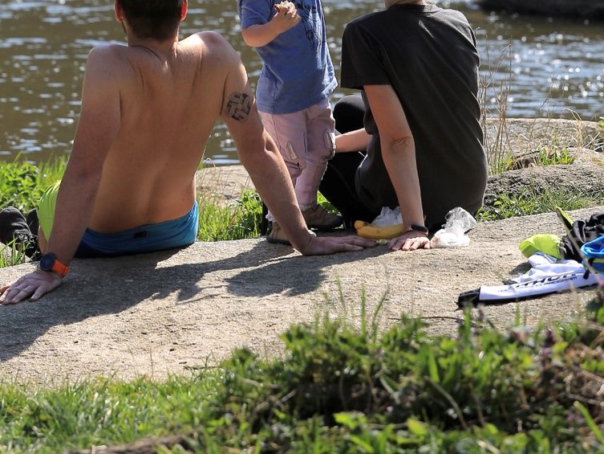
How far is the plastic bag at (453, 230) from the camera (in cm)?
970.3
